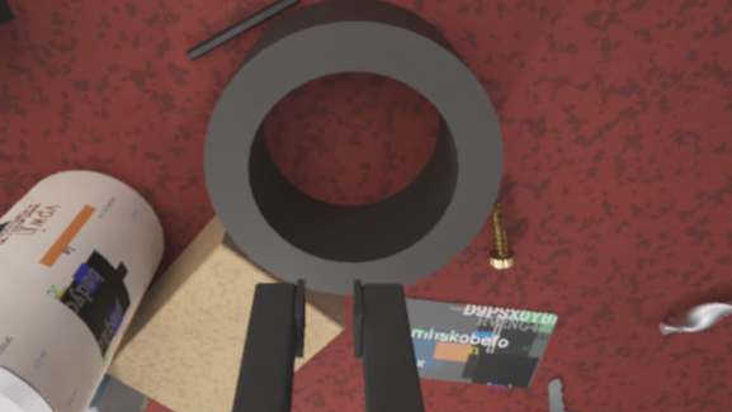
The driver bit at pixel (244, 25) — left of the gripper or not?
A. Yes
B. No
A
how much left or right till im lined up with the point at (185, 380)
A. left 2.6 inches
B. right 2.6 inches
A
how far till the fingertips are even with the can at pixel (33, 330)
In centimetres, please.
1.4 centimetres
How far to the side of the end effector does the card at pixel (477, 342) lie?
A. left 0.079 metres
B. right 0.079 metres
B
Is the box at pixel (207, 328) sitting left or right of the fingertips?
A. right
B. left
B
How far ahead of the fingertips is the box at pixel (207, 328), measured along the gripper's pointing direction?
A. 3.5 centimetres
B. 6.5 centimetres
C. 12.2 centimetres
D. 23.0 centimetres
B
